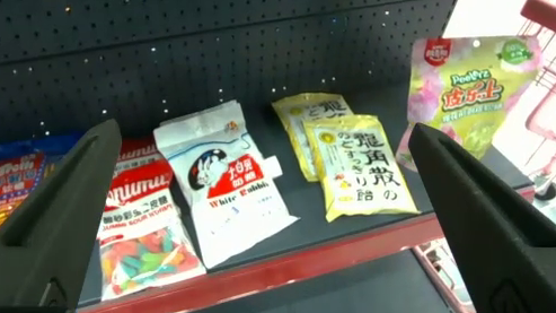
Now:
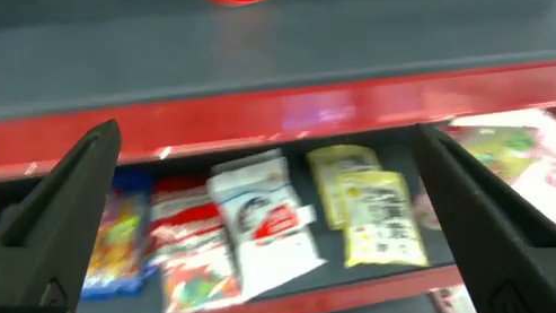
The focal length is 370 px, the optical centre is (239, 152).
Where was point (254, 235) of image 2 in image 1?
[209, 193]
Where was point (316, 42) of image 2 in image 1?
out of view
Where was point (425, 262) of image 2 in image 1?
[416, 208]
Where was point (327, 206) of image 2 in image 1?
[299, 156]
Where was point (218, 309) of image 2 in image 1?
[170, 285]
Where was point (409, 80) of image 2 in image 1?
out of view
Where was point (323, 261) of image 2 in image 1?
[294, 218]
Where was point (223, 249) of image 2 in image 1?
[172, 212]
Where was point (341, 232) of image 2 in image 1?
[318, 183]
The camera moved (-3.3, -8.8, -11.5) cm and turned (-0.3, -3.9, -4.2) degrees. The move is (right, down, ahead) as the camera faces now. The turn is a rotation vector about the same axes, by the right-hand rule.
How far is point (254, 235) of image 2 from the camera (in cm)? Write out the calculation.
Same point in image 1: (209, 193)
Lens distortion: small
With the camera's turn undone = (209, 193) rotated by (0.3, 3.9, 4.2) degrees = (231, 190)
Shift in y = 190 − 235 = -45 px
Pixels from centre = 190 − 152 = 38 px
Depth = (focal length × move down − pixels from centre × move ahead) / shift = (370 × (-8.8) − 38 × (-11.5)) / (-45) = (-3256 − (-437)) / (-45) = -2819 / (-45) = 62.6 cm
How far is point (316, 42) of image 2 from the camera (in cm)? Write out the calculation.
Same point in image 1: out of view, so can't triangulate
Estimated depth ≈ 32.7 cm
